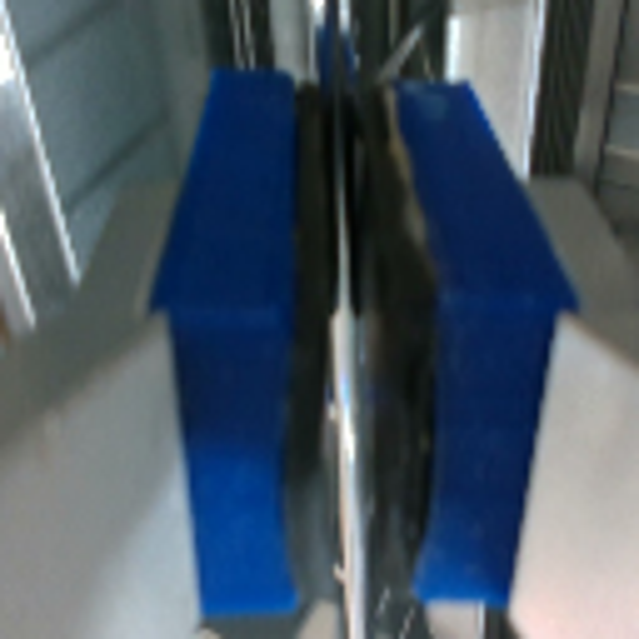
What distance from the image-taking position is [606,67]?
0.261 m

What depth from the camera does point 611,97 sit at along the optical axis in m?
0.274

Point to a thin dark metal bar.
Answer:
[346, 401]

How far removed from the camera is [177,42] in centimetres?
16.1

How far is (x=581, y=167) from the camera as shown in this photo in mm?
277

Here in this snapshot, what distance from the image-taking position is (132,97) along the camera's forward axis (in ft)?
0.483

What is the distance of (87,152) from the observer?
0.135 m

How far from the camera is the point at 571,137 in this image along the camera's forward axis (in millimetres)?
272

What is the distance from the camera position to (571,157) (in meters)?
0.276
